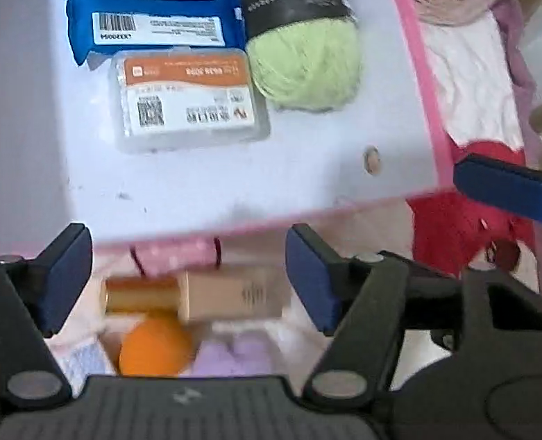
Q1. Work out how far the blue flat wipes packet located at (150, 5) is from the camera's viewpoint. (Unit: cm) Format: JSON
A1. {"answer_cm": 31.3}

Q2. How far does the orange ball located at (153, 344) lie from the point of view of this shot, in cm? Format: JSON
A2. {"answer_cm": 28.5}

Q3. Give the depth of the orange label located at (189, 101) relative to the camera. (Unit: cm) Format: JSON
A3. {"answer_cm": 30.4}

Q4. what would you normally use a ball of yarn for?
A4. It's normally used for knitting or crocheting.

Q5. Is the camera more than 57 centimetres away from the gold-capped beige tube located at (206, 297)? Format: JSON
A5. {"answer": false}

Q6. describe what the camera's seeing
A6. Black gripper fingers over a pink-edged white surface holding a few packaged items and a fuzzy green bundle, with a tube and an orange round thing on patterned fabric below.

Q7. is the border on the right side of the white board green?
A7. No, it's pink.

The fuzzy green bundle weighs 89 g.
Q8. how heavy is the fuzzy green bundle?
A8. 89 g

